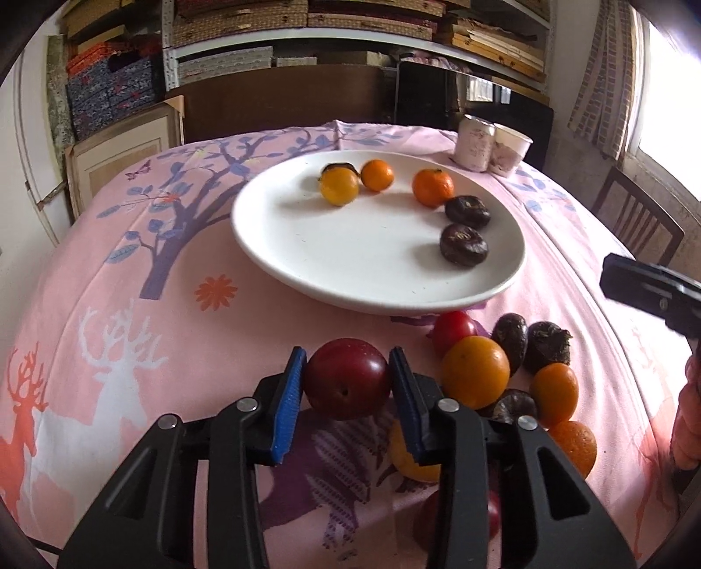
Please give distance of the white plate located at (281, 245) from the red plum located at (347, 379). approx 135 mm
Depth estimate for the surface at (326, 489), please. I'd estimate 104 mm.
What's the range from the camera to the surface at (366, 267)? Roughly 198 mm from the viewpoint.
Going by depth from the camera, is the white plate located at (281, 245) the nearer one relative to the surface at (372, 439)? No.
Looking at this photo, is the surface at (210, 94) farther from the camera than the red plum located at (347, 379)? Yes.
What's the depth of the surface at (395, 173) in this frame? 304 mm.
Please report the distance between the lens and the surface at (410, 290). 181 mm, roughly.
